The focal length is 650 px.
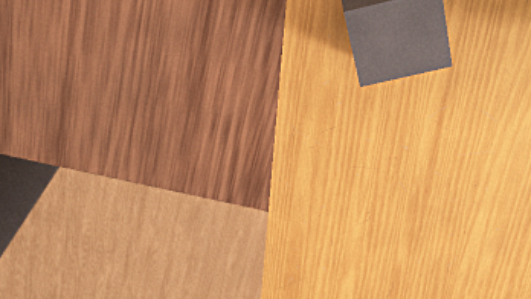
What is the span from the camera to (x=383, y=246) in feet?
1.129

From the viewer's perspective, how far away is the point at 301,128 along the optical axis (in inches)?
12.35

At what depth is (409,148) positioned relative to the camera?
316 millimetres

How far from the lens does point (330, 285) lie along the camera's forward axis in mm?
358

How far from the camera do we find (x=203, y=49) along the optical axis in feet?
0.976

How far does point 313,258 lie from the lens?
0.350 metres

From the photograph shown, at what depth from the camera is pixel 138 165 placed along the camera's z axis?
0.328 meters

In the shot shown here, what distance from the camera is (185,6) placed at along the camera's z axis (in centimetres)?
28.9
